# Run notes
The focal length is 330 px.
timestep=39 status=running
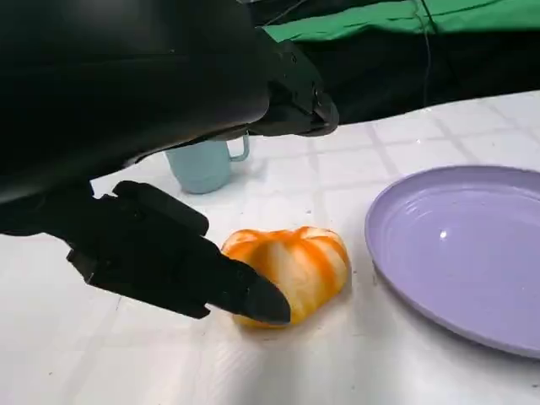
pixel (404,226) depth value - 0.292 metres
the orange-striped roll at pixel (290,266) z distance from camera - 0.225 metres
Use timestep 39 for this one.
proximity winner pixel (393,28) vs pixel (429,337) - pixel (429,337)
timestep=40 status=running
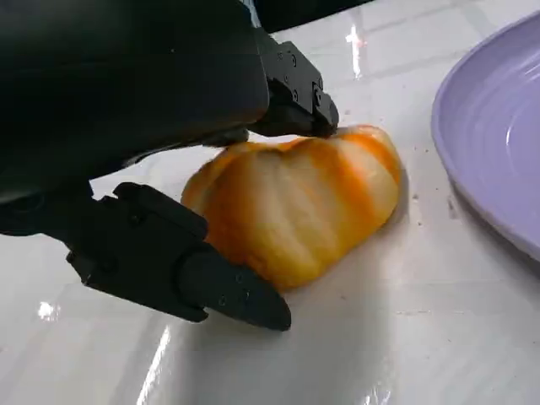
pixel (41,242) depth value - 0.258 metres
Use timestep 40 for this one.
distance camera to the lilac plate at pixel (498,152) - 0.145 metres
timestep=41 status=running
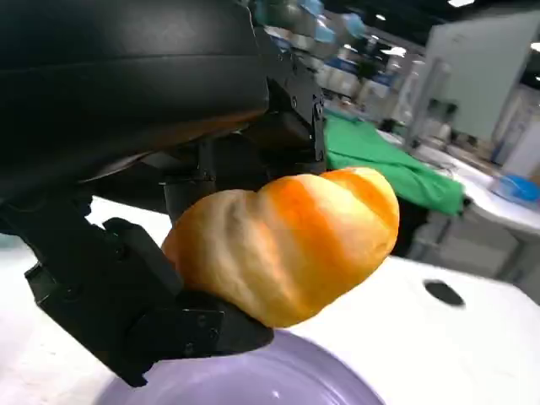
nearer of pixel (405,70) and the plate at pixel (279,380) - the plate at pixel (279,380)
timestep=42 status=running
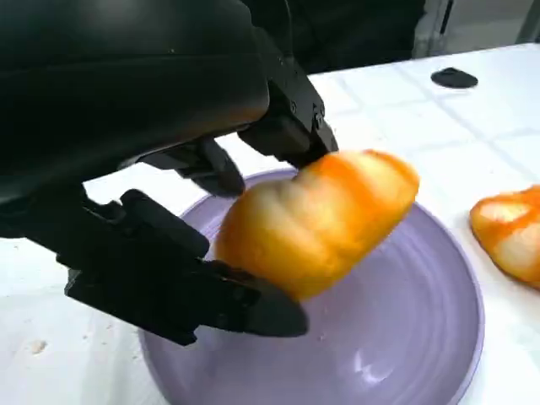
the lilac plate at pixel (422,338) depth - 0.181 metres
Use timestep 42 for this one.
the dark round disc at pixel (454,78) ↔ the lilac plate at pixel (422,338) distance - 0.387 metres
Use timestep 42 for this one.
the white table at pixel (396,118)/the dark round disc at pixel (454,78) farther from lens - the dark round disc
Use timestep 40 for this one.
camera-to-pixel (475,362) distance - 0.101 metres
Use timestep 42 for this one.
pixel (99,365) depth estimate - 0.190 metres
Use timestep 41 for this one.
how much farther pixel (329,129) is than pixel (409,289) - 0.505 metres
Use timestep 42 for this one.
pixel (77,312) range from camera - 0.217 metres
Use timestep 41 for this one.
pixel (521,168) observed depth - 5.154 metres
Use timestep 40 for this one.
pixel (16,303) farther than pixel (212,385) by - 0.085 metres
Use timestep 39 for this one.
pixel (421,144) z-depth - 0.428 metres
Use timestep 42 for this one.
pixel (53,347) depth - 0.200 metres
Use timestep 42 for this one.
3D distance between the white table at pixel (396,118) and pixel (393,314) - 0.252 metres
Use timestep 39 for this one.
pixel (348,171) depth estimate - 0.399 metres
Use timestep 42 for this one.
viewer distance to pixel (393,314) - 0.196 metres
